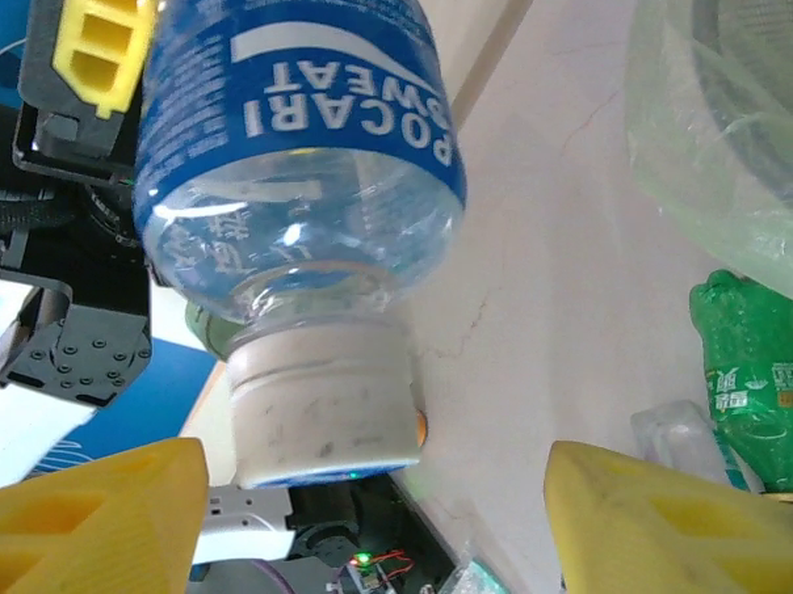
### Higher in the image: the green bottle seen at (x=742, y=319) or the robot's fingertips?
In the image, the green bottle seen at (x=742, y=319) appears higher than the robot's fingertips.

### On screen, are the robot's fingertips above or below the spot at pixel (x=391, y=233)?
The robot's fingertips appear below the spot at pixel (x=391, y=233) in the shot.

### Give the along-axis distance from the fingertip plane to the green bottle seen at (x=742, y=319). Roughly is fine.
Still 219 millimetres.

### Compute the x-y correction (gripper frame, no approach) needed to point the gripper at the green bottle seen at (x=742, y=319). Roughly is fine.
It's 239 millimetres to the right and 100 millimetres down.

